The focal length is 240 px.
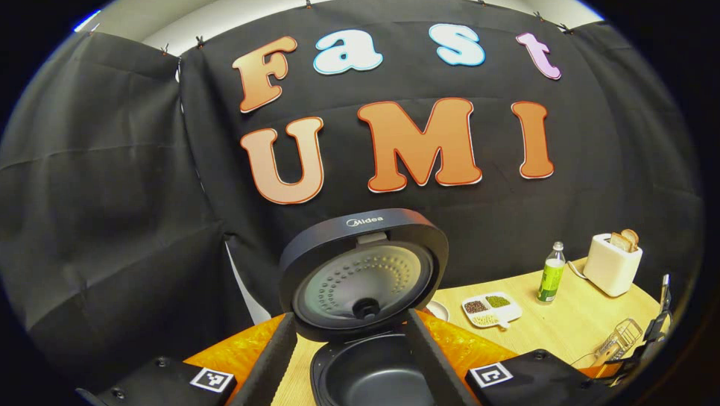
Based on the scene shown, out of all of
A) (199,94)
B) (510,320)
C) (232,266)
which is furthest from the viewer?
(232,266)

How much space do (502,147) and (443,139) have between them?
0.202 metres

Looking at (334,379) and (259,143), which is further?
(259,143)

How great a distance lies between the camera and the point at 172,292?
541 mm

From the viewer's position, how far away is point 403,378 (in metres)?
0.314

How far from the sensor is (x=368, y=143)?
28.32 inches

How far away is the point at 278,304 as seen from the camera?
3.332 feet

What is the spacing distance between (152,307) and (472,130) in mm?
1156

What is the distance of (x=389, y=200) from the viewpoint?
74.2 cm

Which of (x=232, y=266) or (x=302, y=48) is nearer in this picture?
(x=302, y=48)

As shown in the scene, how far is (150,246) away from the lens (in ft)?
1.653

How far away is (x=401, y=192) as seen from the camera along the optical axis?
0.731 meters

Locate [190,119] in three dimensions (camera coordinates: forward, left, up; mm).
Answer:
(744, 690, 407)

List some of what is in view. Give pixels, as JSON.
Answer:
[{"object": "rice cooker", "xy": [380, 384]}, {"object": "toaster", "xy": [613, 263]}]

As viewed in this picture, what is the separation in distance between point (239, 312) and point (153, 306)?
0.503 metres

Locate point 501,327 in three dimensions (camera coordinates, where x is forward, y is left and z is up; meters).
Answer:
(0.456, -0.376, -0.355)

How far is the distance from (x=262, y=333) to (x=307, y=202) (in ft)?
2.311

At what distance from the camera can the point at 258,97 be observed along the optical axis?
0.738m
